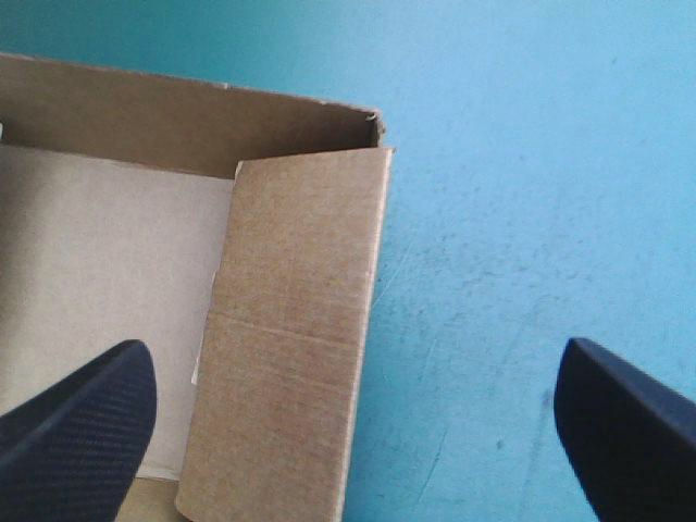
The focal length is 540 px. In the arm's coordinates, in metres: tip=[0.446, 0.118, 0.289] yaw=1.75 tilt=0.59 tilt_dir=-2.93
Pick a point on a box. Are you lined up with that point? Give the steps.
Box: pixel (138, 119)
Where the gripper would land: (352, 370)
Gap right in the picture: about -0.111 m
Gap up in the picture: about 0.121 m
Picture right, in the arm's axes = (cos(yaw), sin(yaw)) = (cos(1.75), sin(1.75)) = (-0.178, 0.984)
Picture up, in the arm's axes = (-sin(yaw), cos(yaw)) = (-0.984, -0.178)
Move = gap right * picture right + gap up * picture up = -0.111 * (-0.178, 0.984) + 0.121 * (-0.984, -0.178) = (-0.099, -0.131) m
Target = tip + move = (0.446, 0.118) + (-0.099, -0.131) = (0.347, -0.013) m
Length of the move = sqrt((-0.099)^2 + (-0.131)^2) = 0.164 m
Lined up (within 0.02 m)? 0.164 >= 0.02, so no
